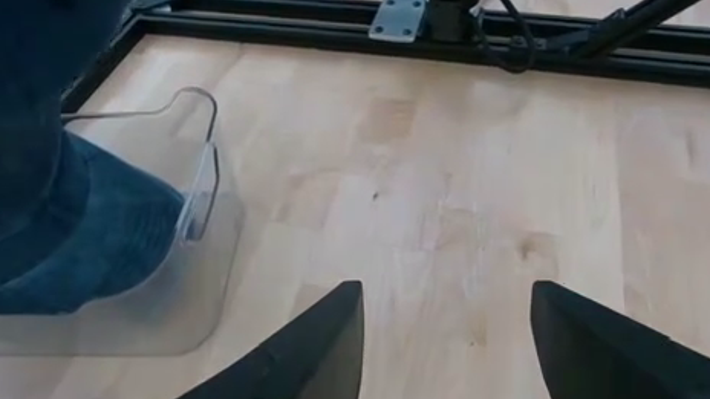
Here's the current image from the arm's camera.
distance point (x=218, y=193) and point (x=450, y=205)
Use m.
0.202

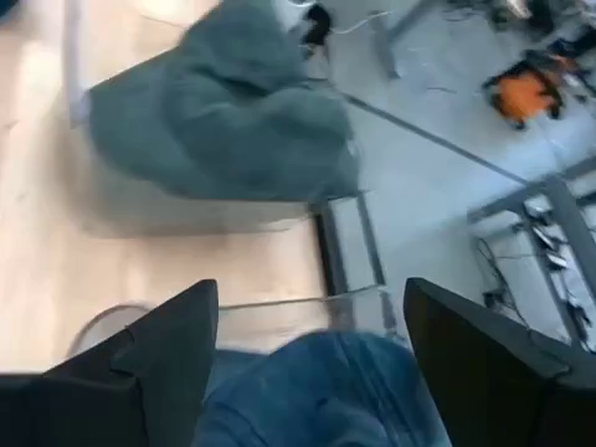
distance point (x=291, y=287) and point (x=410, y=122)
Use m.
2.524

